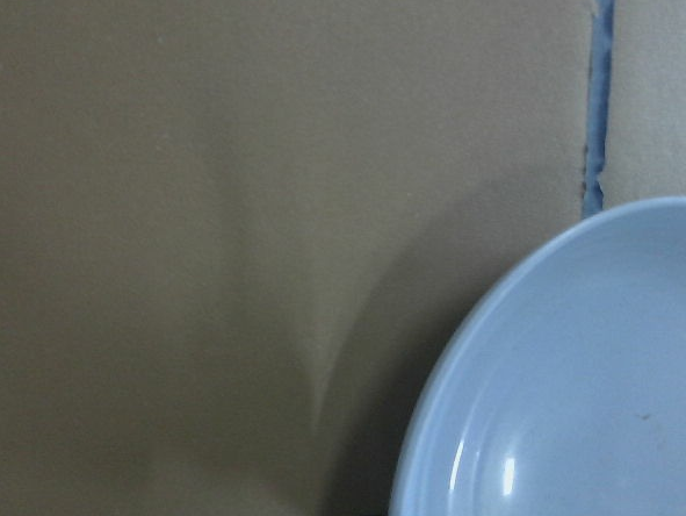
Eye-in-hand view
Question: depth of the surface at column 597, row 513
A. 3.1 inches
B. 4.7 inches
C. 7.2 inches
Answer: C

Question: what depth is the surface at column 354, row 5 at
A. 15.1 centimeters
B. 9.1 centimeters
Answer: A

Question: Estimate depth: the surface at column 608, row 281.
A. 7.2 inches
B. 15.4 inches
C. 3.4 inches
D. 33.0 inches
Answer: A

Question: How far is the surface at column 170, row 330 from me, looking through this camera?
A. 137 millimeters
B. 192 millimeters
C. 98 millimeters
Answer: A

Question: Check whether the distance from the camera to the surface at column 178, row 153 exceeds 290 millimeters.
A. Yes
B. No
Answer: B

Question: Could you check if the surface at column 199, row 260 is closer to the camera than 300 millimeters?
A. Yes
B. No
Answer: A

